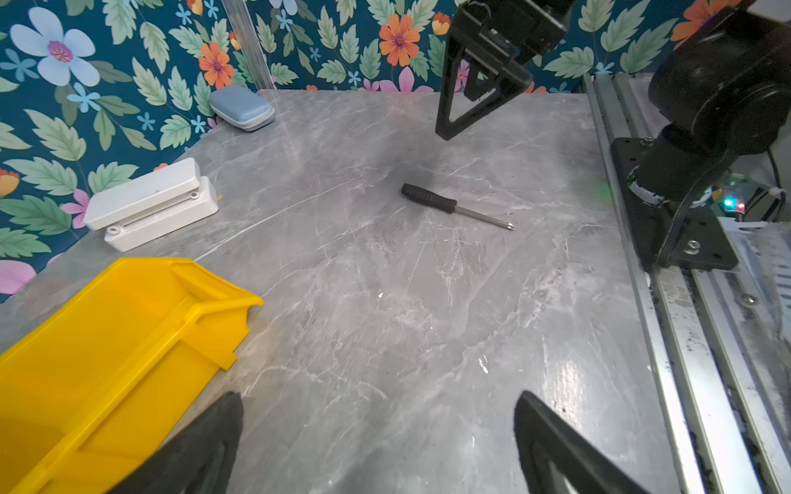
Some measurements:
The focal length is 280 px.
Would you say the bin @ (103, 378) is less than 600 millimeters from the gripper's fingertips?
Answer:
yes
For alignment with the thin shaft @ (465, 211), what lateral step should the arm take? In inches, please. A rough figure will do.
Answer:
About 4 inches right.
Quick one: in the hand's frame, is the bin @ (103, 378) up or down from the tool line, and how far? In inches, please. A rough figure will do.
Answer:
Go 6 inches down.
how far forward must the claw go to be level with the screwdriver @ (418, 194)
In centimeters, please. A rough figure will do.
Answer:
30 centimeters from the fingertips.
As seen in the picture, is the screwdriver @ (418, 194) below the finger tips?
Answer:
No.
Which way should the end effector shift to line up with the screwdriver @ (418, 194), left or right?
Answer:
That's right.
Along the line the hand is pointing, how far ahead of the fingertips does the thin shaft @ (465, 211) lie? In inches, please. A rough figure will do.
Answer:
Approx. 11 inches.
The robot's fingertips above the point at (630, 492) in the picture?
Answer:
Yes.
